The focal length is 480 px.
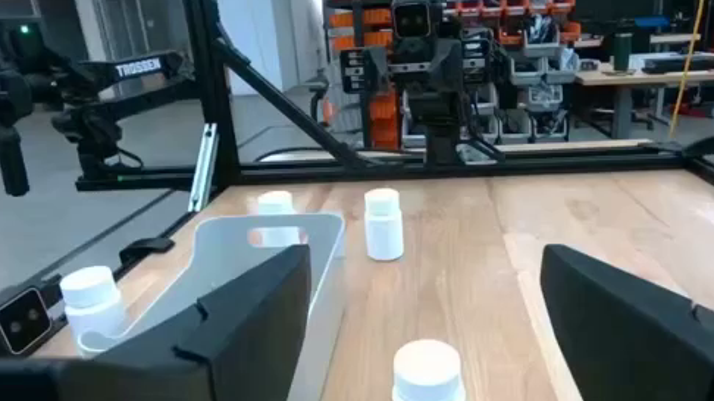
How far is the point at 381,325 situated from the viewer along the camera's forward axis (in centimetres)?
40.7

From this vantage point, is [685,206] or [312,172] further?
[312,172]

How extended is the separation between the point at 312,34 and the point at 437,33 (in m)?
4.957

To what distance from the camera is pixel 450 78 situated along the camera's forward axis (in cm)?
54.9

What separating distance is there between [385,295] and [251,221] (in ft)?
0.470

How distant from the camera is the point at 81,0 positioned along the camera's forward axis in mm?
5154

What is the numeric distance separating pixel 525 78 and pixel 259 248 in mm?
2028

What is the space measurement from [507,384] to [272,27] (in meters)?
5.330

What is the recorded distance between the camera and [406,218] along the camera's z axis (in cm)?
61.7

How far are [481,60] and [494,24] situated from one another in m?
1.837

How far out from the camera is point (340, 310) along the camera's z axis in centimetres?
41.3

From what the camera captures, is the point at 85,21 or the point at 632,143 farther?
the point at 85,21

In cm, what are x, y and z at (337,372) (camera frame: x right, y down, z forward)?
(-1.4, 12.7, 35.7)

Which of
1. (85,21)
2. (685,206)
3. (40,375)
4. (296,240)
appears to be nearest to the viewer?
(40,375)

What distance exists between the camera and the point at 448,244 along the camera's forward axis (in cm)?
53.3

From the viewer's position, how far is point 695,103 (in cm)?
421.1

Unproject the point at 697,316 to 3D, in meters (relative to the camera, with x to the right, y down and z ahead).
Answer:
(0.050, 0.017, 0.067)

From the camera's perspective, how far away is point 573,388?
316 millimetres

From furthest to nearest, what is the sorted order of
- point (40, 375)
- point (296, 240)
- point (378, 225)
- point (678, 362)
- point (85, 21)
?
1. point (85, 21)
2. point (378, 225)
3. point (296, 240)
4. point (678, 362)
5. point (40, 375)

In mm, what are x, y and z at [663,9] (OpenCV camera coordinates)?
(2792, -1737, 4069)

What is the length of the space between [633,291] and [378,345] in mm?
322

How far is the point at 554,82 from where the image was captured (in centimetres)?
218.3

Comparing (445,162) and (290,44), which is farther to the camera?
(290,44)
